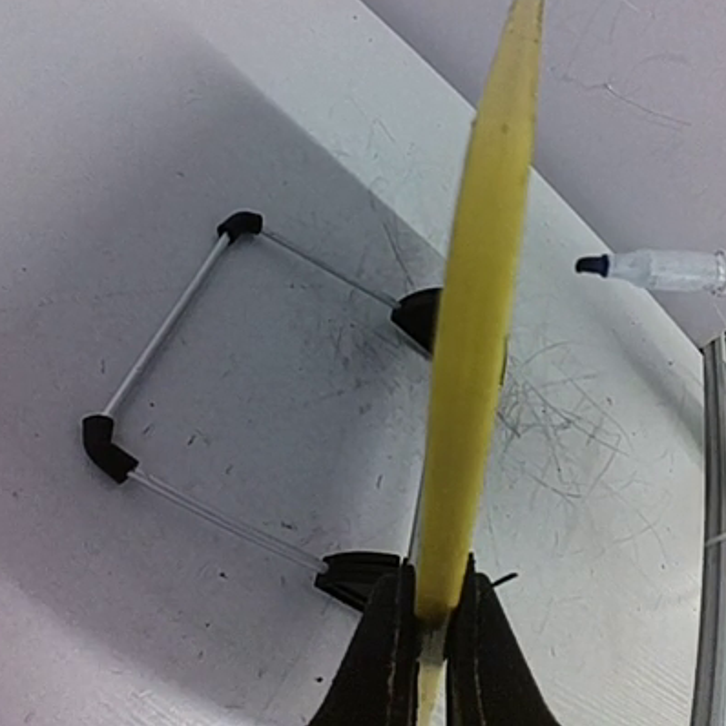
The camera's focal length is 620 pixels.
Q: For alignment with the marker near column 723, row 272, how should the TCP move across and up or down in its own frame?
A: right by 6.1 cm / up by 3.4 cm
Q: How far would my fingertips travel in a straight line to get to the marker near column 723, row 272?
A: 8.7 cm
